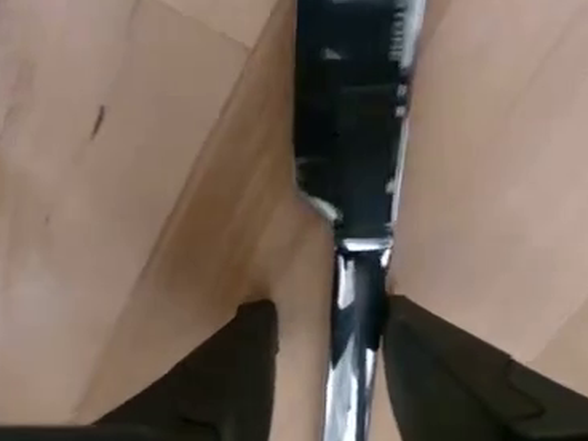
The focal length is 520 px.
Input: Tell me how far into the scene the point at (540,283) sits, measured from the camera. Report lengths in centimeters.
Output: 9.2 cm.
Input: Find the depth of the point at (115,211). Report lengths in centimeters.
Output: 7.9 cm.
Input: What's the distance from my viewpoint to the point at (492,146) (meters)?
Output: 0.082 m.
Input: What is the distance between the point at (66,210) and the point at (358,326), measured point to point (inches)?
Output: 2.1 in.
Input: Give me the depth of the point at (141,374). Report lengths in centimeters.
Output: 9.0 cm.
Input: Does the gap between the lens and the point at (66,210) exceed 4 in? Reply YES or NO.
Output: NO.
